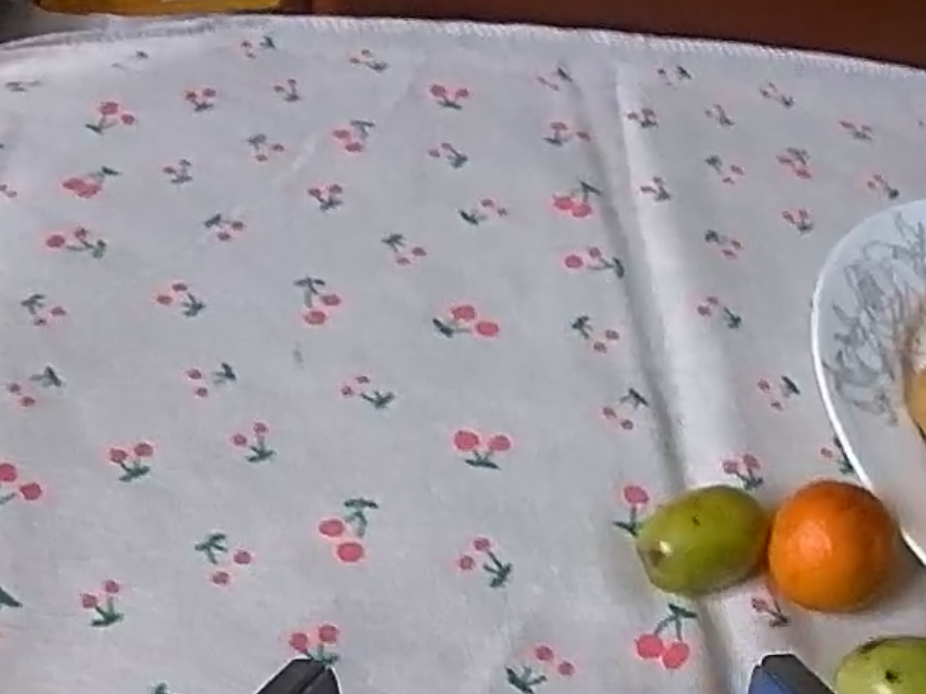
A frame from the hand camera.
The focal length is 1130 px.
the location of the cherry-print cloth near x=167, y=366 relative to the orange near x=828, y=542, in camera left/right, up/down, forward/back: 16.4cm to the left, 4.2cm up and 3.3cm forward
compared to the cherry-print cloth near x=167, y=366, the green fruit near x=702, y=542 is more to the right in this shot.
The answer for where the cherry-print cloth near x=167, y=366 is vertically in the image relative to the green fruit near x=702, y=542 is up.
